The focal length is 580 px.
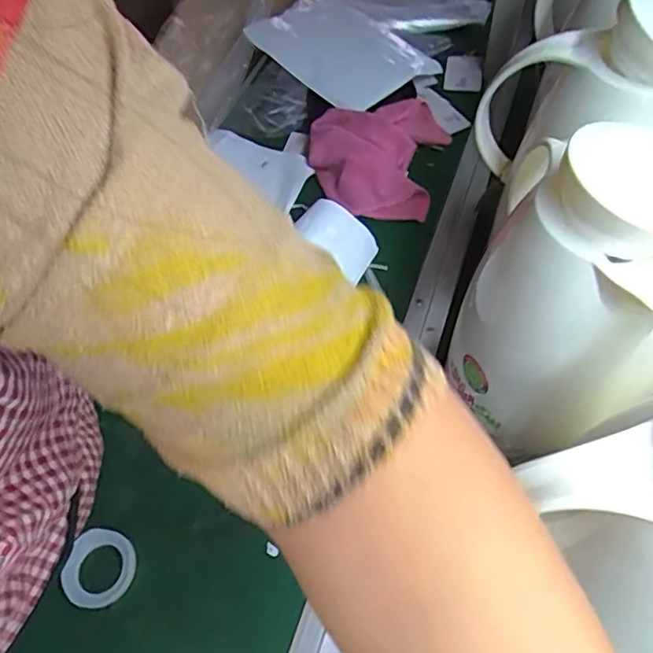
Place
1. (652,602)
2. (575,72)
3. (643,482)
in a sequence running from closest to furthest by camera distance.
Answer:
(643,482) → (652,602) → (575,72)

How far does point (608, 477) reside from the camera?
26.1cm

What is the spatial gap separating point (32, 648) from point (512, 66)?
596 millimetres

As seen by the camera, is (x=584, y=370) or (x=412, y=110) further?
(x=412, y=110)

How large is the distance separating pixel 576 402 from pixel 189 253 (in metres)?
0.321

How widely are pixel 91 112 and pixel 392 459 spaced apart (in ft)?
0.468

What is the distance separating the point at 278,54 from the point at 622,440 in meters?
0.734

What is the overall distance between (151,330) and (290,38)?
80.9 centimetres

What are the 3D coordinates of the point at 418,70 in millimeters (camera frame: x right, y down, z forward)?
(124, -347, 780)

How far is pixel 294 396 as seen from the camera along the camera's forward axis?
196 millimetres

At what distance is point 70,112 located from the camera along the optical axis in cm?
16.1

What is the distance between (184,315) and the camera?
7.05 inches

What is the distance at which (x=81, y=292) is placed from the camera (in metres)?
0.167

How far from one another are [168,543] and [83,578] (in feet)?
0.229

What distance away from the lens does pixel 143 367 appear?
0.182 m

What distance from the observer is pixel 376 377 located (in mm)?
205

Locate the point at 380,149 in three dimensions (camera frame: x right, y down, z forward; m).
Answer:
(0.063, -0.207, 0.673)

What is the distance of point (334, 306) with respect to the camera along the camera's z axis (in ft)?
0.686

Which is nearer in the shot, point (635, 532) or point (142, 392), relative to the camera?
point (142, 392)

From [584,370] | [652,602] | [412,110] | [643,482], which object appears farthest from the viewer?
[412,110]

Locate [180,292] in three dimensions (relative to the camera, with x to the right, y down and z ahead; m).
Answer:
(-0.045, -0.011, 0.177)

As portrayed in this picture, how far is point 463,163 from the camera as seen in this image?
1.862ft

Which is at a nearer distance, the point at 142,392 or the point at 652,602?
the point at 142,392
